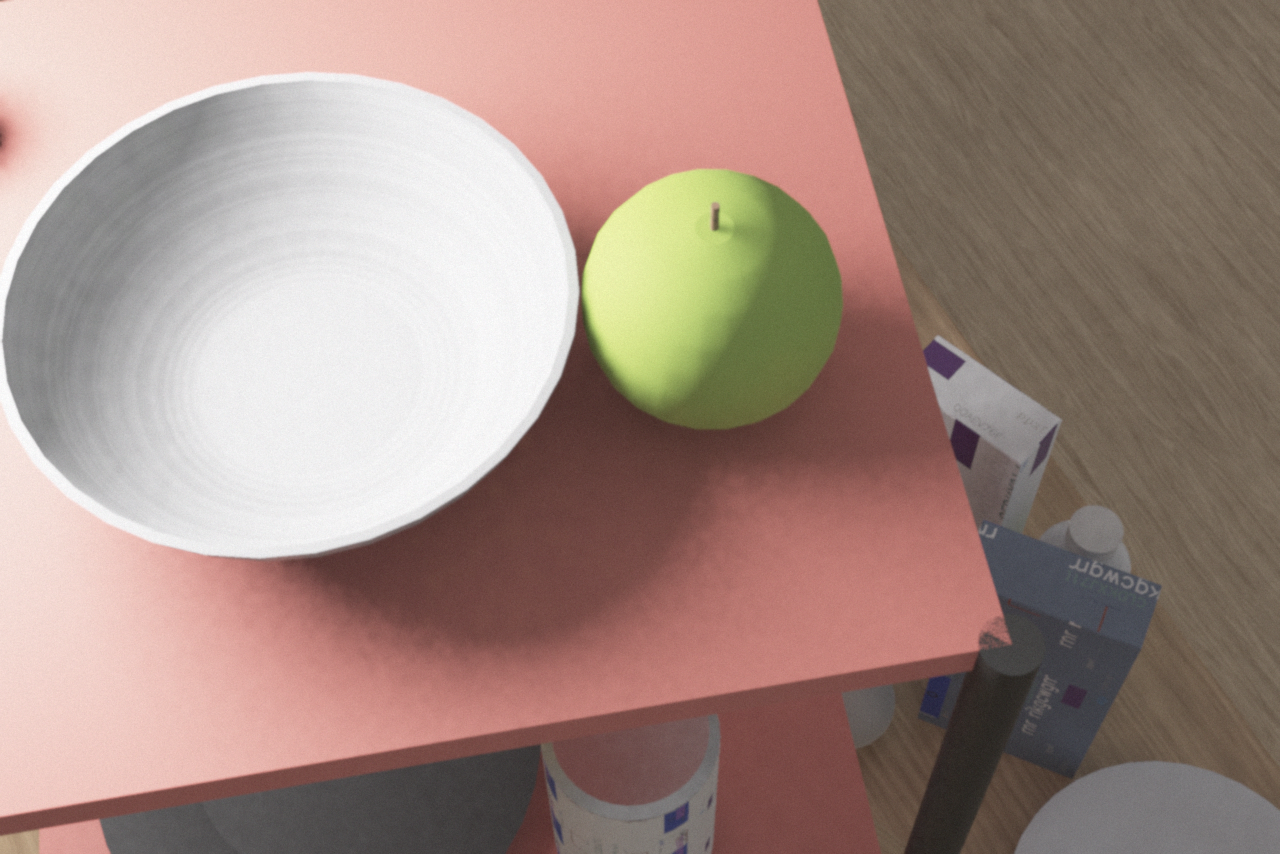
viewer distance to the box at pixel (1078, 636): 38.5 inches.
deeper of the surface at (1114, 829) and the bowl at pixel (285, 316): The surface at (1114, 829).
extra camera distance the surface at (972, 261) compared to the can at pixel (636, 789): 55.5 inches.
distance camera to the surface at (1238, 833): 43.0 inches.
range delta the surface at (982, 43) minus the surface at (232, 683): 68.0 inches.
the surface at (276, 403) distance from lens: 22.3 inches.
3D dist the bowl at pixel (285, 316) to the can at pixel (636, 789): 8.6 inches.
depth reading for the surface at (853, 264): 23.4 inches.
